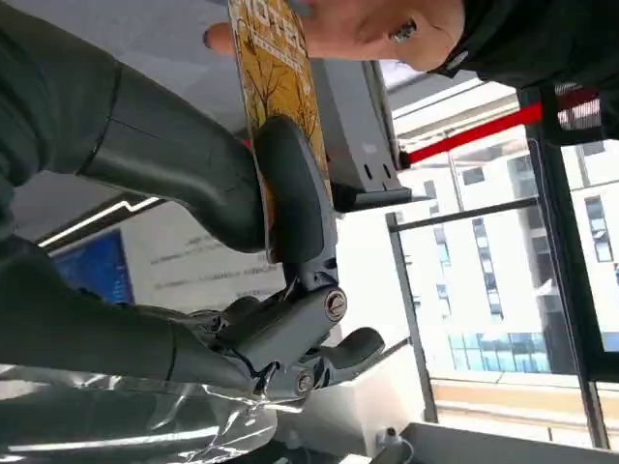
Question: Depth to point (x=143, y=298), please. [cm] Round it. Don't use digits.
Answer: five hundred seventeen centimetres

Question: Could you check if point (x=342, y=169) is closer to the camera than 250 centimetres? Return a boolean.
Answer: true

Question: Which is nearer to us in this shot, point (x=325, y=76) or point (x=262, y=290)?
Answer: point (x=325, y=76)

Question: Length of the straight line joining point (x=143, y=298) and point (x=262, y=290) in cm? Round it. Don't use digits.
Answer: two hundred twenty-two centimetres

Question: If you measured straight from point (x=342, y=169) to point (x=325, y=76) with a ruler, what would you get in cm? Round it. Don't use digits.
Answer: twenty-seven centimetres

